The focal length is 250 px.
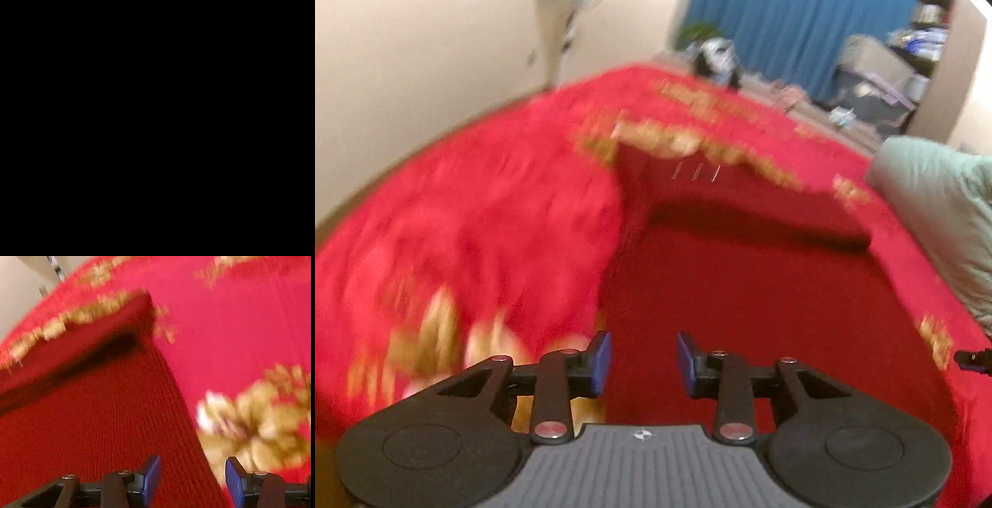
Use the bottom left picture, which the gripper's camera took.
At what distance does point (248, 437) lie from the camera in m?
0.24

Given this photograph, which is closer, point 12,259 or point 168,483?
point 168,483

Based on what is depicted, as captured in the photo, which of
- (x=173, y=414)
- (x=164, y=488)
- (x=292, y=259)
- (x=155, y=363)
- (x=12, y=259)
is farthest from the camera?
(x=12, y=259)

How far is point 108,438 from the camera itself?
0.961 ft

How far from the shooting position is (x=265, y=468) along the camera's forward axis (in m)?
0.21

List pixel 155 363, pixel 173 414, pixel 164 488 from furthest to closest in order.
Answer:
pixel 155 363, pixel 173 414, pixel 164 488

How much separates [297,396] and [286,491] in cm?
21.0

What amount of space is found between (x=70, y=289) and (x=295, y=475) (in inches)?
42.83

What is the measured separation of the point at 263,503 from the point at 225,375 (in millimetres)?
259

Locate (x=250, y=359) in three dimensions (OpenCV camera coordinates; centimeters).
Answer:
(12.6, -3.2, 32.2)

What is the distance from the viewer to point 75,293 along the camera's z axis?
921 millimetres

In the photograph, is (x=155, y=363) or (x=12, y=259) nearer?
(x=155, y=363)

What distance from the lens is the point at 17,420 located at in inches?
15.81

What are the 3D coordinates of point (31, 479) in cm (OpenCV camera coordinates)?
(-17.2, 12.5, 29.6)

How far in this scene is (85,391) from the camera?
1.239 feet

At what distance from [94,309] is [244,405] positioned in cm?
55.0

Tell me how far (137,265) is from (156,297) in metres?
0.41

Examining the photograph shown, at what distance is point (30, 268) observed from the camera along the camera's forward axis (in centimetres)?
199.0

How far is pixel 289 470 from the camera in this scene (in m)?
0.20

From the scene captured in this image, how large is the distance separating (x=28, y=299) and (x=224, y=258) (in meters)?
1.92

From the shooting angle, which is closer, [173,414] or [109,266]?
[173,414]

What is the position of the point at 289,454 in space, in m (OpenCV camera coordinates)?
(0.125, 0.067, 0.208)

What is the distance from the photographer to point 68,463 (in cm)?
29.1
